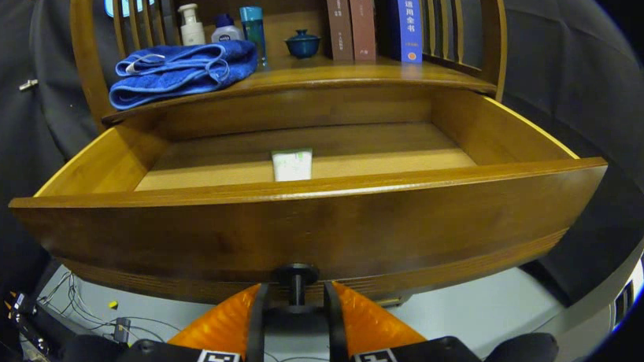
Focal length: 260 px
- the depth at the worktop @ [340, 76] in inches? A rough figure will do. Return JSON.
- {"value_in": 11}
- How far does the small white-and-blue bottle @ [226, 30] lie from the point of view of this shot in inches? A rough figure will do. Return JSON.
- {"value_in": 15}
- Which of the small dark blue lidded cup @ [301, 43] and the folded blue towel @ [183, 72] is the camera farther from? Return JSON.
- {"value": "small dark blue lidded cup"}
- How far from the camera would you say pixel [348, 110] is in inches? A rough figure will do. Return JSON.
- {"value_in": 16}
